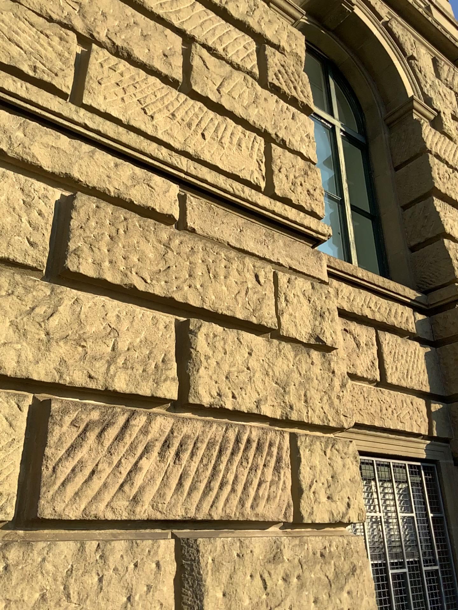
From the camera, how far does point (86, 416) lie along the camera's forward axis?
2.01m

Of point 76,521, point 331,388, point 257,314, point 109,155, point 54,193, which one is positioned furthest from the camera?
point 331,388

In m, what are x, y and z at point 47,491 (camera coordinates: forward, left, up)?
(1.84, 0.65, -0.70)

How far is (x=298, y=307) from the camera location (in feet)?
10.2

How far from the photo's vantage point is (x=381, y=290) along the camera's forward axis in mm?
4266

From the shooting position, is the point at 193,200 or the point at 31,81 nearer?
the point at 31,81

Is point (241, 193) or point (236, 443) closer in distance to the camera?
point (236, 443)

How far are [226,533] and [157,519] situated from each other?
1.07 ft

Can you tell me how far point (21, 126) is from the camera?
2379 millimetres

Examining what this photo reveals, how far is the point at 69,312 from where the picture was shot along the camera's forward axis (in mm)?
2146

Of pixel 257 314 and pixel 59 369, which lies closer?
pixel 59 369

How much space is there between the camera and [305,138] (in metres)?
3.89

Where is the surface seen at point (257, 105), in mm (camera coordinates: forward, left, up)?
(3676, -214, 1405)

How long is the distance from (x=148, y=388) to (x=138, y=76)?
1.88m

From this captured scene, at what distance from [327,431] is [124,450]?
1428 millimetres

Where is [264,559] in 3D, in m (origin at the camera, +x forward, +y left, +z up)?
(2.26, -0.16, -1.17)

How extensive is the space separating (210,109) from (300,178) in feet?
2.67

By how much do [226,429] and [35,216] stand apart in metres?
1.31

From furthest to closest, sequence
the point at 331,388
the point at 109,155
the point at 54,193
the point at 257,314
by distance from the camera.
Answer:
1. the point at 331,388
2. the point at 257,314
3. the point at 109,155
4. the point at 54,193

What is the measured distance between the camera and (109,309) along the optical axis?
2.29 metres

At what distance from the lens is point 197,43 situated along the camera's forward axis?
137 inches

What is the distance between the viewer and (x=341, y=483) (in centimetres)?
274

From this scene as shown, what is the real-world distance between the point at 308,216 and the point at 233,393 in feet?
5.02
